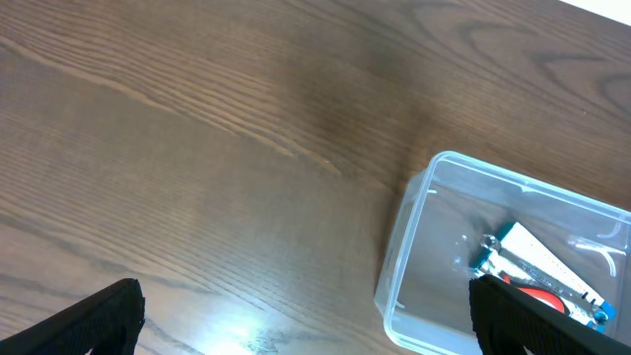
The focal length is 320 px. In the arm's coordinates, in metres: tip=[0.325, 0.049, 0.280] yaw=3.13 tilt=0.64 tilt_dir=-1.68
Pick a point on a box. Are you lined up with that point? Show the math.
Box: pixel (467, 196)
Where the gripper would land if lowered straight down: (298, 250)
Offset right in the image ~ 0.209 m
Offset up in the image ~ 0.067 m
Image right, in the arm's axes = (cos(yaw), sin(yaw)) = (cos(3.13), sin(3.13)) = (-1.000, 0.012)
Image up, in the arm's axes = (-sin(yaw), cos(yaw)) = (-0.012, -1.000)
Move = offset right * image right + offset up * image up = 0.209 * (-1.000, 0.012) + 0.067 * (-0.012, -1.000) = (-0.210, -0.064) m
New position = tip + move = (0.325, 0.049) + (-0.210, -0.064) = (0.115, -0.015) m
Length of the move = sqrt((-0.210)**2 + (-0.064)**2) = 0.220 m
Lined up (within 0.02 m)? 0.220 >= 0.02, so no
